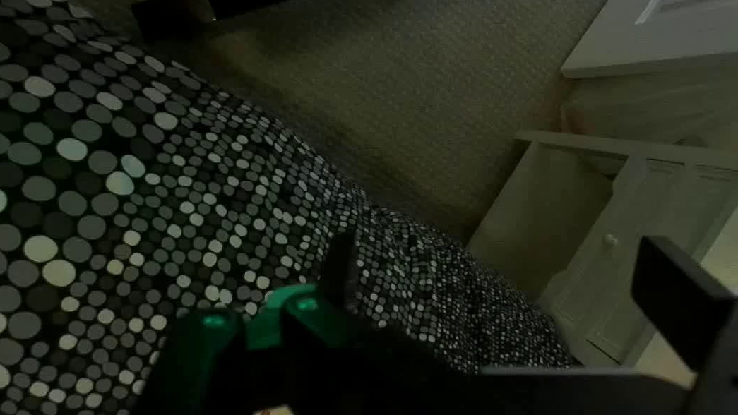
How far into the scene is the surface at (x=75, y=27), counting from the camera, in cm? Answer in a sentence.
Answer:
From where the picture was taken, the surface at (x=75, y=27) is about 54.3 cm away.
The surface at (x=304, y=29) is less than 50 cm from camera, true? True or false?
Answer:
False.
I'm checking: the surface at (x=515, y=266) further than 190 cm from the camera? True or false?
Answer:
False.
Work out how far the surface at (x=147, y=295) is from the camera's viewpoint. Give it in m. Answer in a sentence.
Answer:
Looking through the camera, the surface at (x=147, y=295) is about 0.458 m away.
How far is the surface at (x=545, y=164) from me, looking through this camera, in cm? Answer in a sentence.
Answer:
The range from the camera to the surface at (x=545, y=164) is 116.5 cm.
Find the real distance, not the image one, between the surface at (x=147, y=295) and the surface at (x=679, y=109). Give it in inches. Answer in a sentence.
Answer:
Going straight from the surface at (x=147, y=295) to the surface at (x=679, y=109) covers 35.4 in.
